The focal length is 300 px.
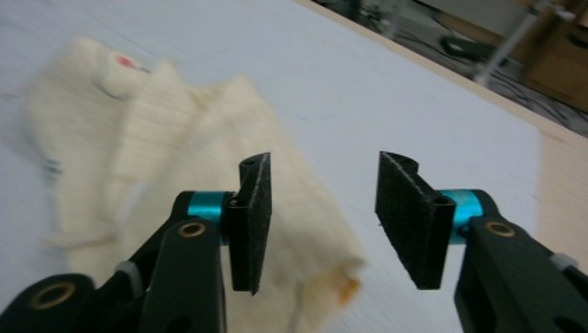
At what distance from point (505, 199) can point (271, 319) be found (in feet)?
0.739

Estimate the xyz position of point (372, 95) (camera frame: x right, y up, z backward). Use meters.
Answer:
(0.082, 0.074, -0.315)

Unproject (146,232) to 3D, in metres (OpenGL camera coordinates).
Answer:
(-0.087, -0.039, -0.176)

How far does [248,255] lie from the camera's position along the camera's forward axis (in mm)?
76

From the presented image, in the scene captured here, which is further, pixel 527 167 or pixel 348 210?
pixel 527 167

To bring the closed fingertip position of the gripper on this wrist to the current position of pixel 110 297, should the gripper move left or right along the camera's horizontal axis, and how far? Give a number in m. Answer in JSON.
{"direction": "left", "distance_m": 0.043}

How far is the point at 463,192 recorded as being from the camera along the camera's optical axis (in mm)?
82

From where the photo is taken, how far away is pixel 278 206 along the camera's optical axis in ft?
0.679

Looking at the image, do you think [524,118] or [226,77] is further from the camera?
[524,118]

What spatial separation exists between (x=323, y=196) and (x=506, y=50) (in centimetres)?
181.7

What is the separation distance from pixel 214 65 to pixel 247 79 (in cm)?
3.6

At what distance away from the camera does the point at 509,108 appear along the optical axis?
381 millimetres

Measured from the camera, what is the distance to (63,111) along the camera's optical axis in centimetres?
21.9

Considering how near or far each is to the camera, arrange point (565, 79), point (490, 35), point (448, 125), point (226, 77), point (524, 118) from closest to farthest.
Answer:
point (226, 77)
point (448, 125)
point (524, 118)
point (565, 79)
point (490, 35)

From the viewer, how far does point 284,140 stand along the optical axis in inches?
9.72

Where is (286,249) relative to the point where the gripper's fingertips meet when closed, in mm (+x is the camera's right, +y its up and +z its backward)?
(-13, -45, -76)

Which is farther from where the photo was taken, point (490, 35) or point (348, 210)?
point (490, 35)

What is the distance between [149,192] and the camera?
0.635 feet

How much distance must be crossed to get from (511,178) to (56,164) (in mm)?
365

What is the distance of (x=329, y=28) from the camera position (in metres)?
0.390

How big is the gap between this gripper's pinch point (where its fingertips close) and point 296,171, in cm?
11.7

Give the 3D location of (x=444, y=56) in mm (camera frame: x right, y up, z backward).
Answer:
(960, 700, -1910)

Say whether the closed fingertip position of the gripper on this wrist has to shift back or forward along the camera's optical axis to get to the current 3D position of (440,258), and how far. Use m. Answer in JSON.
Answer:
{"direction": "back", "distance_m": 0.037}

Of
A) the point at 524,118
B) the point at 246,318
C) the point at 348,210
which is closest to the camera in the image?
the point at 246,318

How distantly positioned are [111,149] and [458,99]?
1.152 ft

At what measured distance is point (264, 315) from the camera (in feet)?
0.532

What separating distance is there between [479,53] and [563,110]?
58.9 cm
